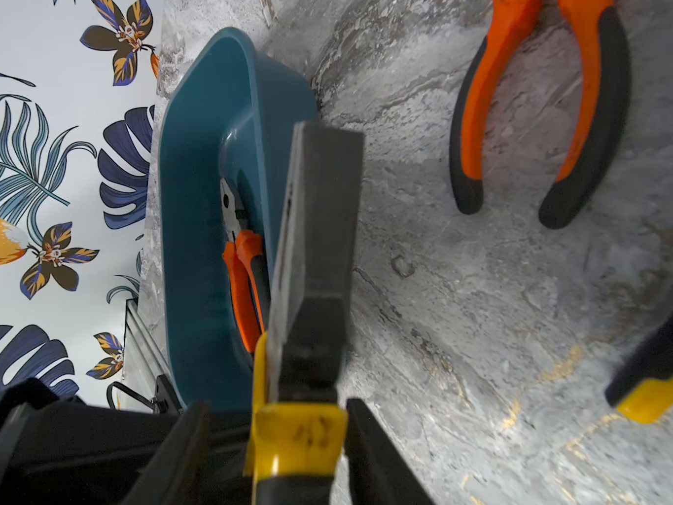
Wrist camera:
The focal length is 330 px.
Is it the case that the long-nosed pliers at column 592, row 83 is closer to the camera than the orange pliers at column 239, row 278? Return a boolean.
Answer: True
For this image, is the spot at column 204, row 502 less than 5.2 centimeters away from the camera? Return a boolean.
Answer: False
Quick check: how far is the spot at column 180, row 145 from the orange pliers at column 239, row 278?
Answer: 139 millimeters
